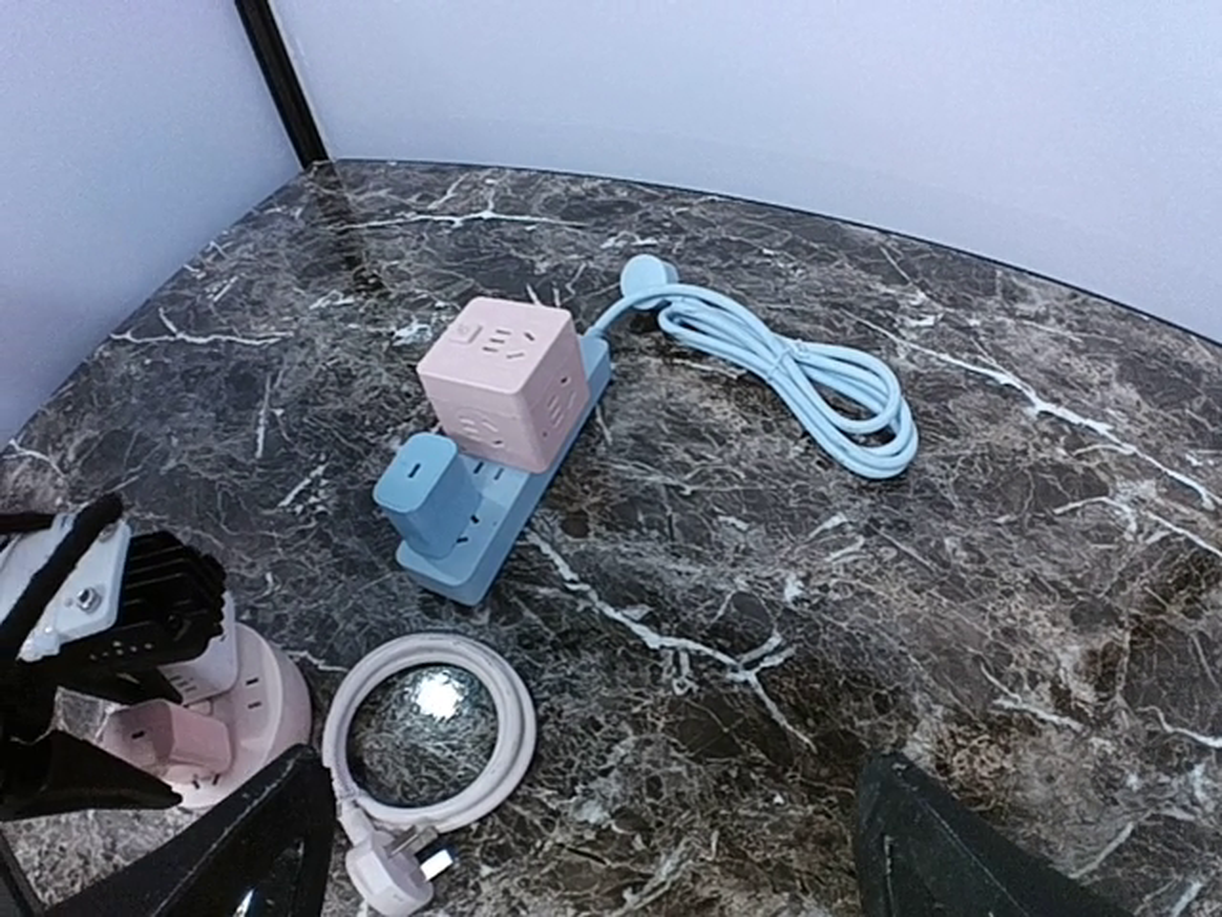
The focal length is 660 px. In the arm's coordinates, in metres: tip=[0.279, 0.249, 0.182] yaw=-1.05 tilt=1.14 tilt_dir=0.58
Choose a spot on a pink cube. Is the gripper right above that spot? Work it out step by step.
Pink cube: pixel (503, 373)
Going straight down, the gripper lands at: (653, 865)
Gap right in the picture ≈ -0.053 m
Gap up in the picture ≈ 0.197 m
Picture right, in the arm's axes = (cos(yaw), sin(yaw)) = (cos(-1.05), sin(-1.05)) = (0.498, -0.867)
Picture up, in the arm's axes = (-sin(yaw), cos(yaw)) = (0.867, 0.498)
Move = gap right * picture right + gap up * picture up = -0.053 * (0.498, -0.867) + 0.197 * (0.867, 0.498) = (0.144, 0.144) m
Goal = tip + move = (0.279, 0.249) + (0.144, 0.144) = (0.423, 0.393) m
Length of the move = sqrt(0.144^2 + 0.144^2) = 0.204 m
Lined up (within 0.02 m)? 0.204 >= 0.02, so no
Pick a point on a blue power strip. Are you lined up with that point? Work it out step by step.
Blue power strip: pixel (461, 511)
Going straight down, the gripper lands at: (653, 865)
Gap right in the picture ≈ -0.081 m
Gap up in the picture ≈ 0.157 m
Picture right, in the arm's axes = (cos(yaw), sin(yaw)) = (cos(-1.05), sin(-1.05)) = (0.498, -0.867)
Picture up, in the arm's axes = (-sin(yaw), cos(yaw)) = (0.867, 0.498)
Move = gap right * picture right + gap up * picture up = -0.081 * (0.498, -0.867) + 0.157 * (0.867, 0.498) = (0.096, 0.148) m
Goal = tip + move = (0.279, 0.249) + (0.096, 0.148) = (0.375, 0.397) m
Length of the move = sqrt(0.096^2 + 0.148^2) = 0.176 m
Lined up (within 0.02 m)? 0.176 >= 0.02, so no
